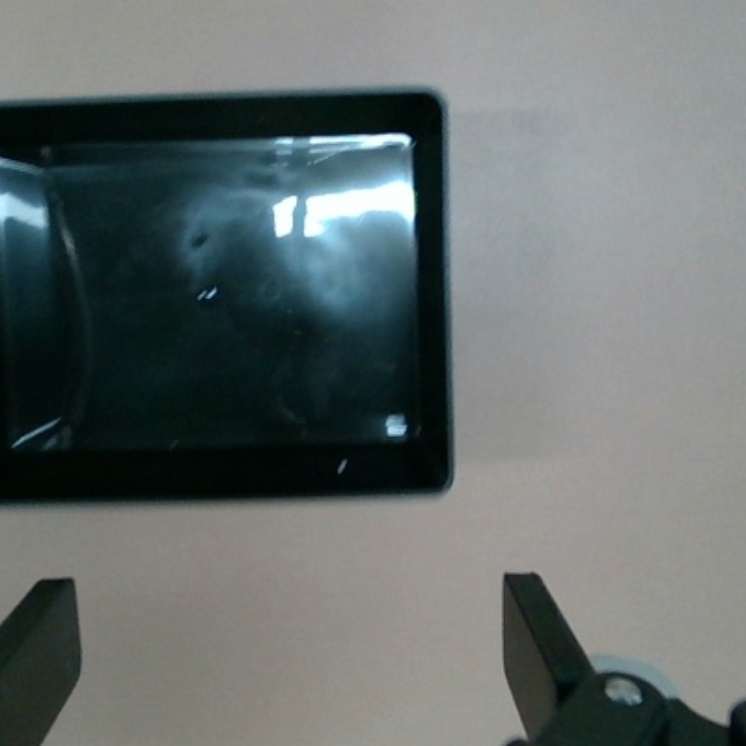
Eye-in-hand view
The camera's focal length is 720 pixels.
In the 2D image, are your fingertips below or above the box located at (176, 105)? below
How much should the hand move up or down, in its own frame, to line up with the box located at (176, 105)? up by 16.1 cm
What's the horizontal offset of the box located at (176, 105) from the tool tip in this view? left by 8.6 cm
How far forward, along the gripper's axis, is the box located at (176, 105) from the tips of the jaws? approx. 29.8 cm
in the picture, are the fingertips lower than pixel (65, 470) yes
